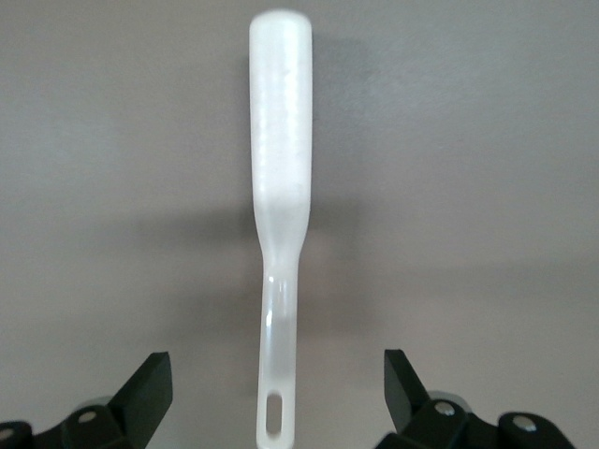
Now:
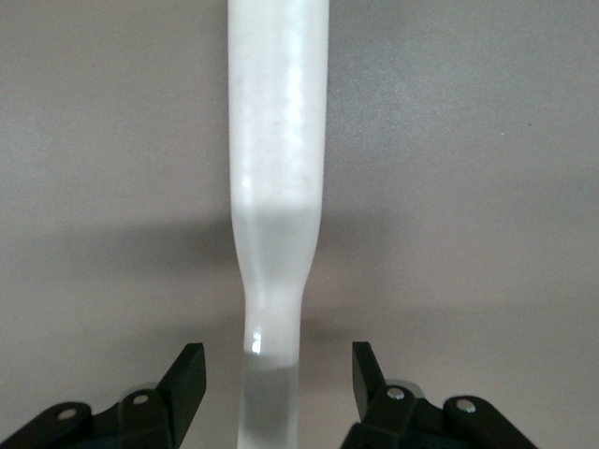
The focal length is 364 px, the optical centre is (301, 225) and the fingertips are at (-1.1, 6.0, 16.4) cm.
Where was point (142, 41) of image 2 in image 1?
[188, 87]
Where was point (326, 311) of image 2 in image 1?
[321, 273]
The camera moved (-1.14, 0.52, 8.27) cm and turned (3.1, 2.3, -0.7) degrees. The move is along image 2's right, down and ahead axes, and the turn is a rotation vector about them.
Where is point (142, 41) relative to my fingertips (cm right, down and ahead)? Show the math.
In image 1: (188, 87)
Lens distortion: small
With the camera's turn undone = (188, 87) rotated by (-3.1, -2.3, 0.7) degrees = (176, 106)
Disparity in y = 106 − 41 = 65 px
Pixels from centre = 106 − 225 = -119 px
Depth = (focal length × move down − pixels from centre × move ahead) ÷ disparity = (364 × 0.52 − (-119) × 8.27) ÷ 65 = (189.28 − (-984.13)) ÷ 65 = 1173.41 ÷ 65 = 18.1 cm
Right of the camera ≈ -8.0 cm
Down from the camera ≈ -9.4 cm
From the fingertips = (right, down, depth) − fingertips = (-8.0, -9.4, 18.1) − (-1.1, 6.0, 16.4) = (-6.9, -15.4, 1.7) cm
Between the fingers? no
